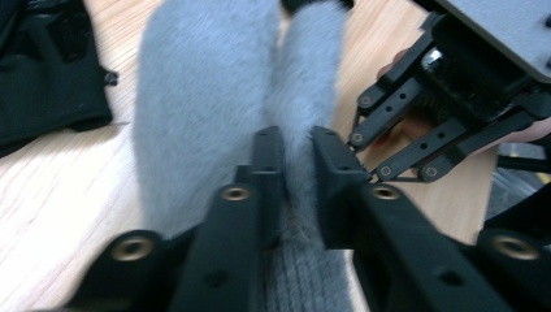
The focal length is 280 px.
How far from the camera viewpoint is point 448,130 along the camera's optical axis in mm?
145

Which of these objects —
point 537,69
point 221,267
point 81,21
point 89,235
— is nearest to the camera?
point 221,267

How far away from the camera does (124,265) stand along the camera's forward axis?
56mm

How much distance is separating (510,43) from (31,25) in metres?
0.27

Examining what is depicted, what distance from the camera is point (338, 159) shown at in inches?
3.52

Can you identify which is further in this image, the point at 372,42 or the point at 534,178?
the point at 534,178

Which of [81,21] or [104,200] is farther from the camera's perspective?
[81,21]

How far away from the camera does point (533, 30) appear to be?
100 millimetres

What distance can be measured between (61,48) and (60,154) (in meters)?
0.07

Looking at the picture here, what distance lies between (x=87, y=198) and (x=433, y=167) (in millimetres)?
193

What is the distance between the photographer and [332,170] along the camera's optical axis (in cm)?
8.4

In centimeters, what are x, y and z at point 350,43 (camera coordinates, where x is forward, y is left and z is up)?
(28.3, -7.5, 11.4)

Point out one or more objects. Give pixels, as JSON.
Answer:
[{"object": "grey mitten", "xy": [196, 98]}]

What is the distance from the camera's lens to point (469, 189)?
0.24m

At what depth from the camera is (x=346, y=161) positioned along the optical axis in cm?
8.8

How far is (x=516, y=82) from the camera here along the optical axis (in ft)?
0.39

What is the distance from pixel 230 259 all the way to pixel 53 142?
17.3cm

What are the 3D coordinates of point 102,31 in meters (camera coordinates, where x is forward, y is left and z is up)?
(0.211, 0.131, 0.094)
